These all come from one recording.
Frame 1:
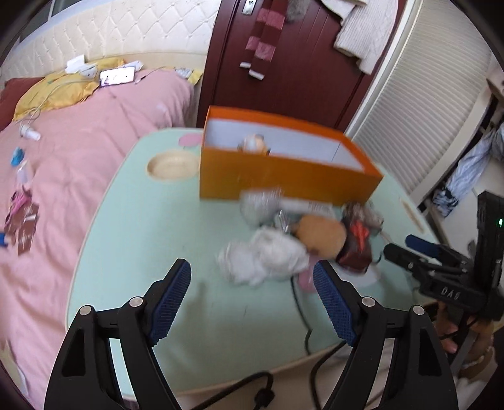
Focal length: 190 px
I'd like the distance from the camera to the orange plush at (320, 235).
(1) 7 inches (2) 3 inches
(1) 7 inches
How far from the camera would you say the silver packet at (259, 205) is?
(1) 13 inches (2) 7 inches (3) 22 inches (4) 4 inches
(2) 7 inches
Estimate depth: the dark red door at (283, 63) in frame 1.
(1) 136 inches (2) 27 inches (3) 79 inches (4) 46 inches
(2) 27 inches
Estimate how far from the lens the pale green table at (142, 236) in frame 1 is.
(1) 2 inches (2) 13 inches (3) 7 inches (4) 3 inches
(3) 7 inches
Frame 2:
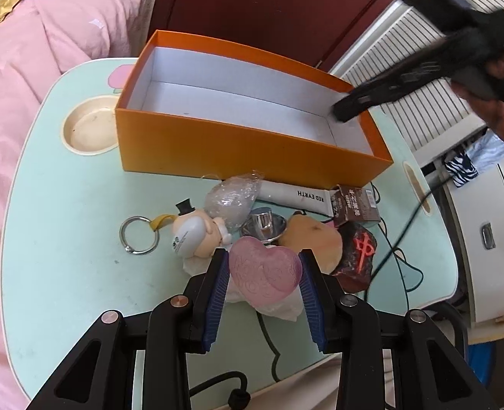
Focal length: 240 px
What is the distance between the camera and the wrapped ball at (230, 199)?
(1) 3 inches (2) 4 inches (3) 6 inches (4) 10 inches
(3) 6 inches
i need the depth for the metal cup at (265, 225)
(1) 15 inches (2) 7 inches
(2) 7 inches
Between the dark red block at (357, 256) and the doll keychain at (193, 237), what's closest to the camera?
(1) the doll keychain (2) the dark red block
(1) the doll keychain
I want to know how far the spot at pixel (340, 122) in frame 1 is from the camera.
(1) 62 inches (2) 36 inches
(2) 36 inches
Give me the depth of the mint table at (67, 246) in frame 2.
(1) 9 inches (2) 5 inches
(2) 5 inches
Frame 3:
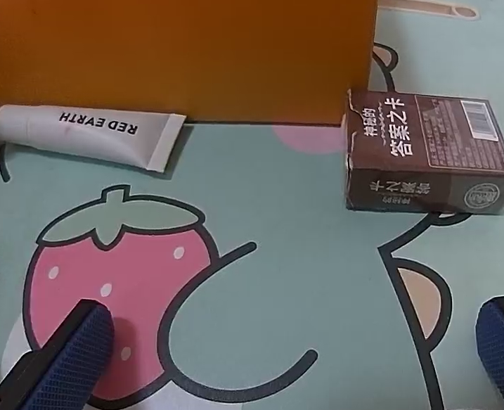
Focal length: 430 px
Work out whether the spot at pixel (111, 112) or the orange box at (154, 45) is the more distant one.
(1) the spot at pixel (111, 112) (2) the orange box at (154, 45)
(1) the spot at pixel (111, 112)
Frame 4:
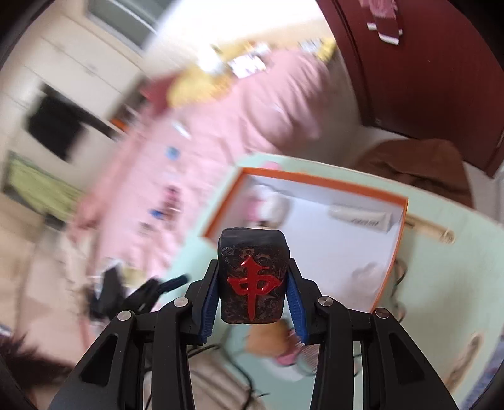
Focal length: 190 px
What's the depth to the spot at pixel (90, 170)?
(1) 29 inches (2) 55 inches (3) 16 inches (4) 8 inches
(2) 55 inches
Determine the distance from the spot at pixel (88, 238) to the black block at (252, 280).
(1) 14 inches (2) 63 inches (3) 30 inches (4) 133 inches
(2) 63 inches
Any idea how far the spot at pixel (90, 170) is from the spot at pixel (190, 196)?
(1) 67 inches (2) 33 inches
(1) 67 inches
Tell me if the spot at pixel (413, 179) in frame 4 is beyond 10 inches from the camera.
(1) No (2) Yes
(2) Yes
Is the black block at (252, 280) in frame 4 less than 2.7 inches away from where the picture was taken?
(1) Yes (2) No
(2) No
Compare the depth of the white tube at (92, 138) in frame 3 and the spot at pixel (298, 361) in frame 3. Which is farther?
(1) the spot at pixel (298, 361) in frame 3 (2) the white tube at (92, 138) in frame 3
(2) the white tube at (92, 138) in frame 3
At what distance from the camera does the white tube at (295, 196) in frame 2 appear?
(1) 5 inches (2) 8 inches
(2) 8 inches
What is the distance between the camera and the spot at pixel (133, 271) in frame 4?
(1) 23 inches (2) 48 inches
(1) 23 inches
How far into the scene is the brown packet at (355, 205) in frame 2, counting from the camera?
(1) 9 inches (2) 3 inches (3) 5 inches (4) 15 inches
(1) 9 inches
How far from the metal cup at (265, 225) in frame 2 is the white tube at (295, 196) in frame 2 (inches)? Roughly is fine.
2 inches
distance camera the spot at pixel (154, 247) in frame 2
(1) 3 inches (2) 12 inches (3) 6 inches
(3) 6 inches
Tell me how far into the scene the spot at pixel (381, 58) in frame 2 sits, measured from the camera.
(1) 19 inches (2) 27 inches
(2) 27 inches
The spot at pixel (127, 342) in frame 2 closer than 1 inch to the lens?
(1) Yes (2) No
(2) No
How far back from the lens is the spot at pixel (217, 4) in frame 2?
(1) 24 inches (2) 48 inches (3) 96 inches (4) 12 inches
(1) 24 inches
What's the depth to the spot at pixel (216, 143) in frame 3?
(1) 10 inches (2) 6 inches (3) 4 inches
(2) 6 inches
